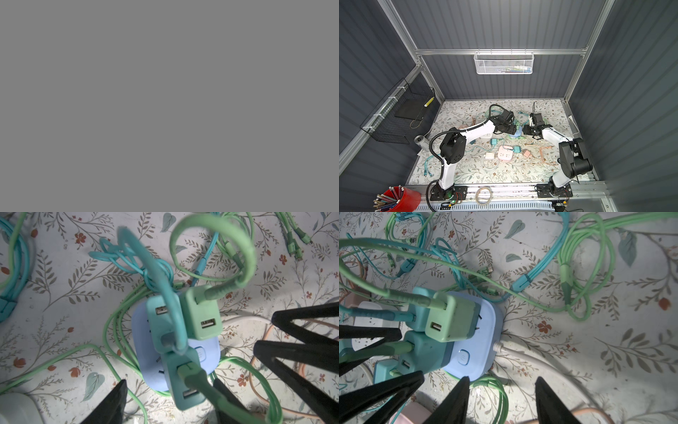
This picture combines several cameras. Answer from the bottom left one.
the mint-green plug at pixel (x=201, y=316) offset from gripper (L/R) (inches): right by 1.0
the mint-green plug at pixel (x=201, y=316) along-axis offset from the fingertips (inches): 0.8
